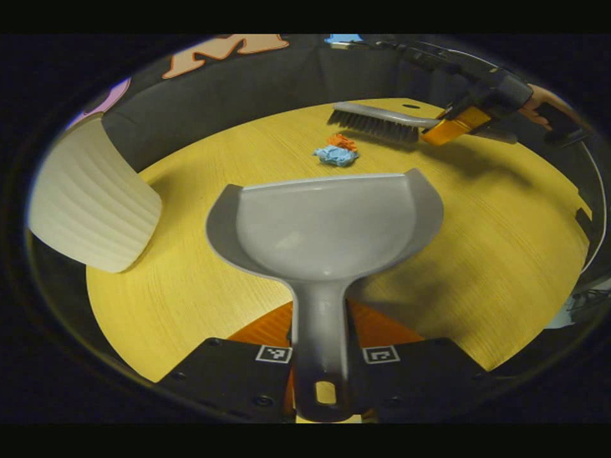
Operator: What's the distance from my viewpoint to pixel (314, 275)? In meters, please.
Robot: 0.166 m
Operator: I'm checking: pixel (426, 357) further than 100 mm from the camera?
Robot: no
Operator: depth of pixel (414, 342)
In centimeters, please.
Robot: 6.8 cm
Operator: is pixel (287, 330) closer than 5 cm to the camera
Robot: no
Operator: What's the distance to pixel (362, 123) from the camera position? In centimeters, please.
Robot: 28.7 cm
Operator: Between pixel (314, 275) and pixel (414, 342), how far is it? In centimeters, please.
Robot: 10.7 cm
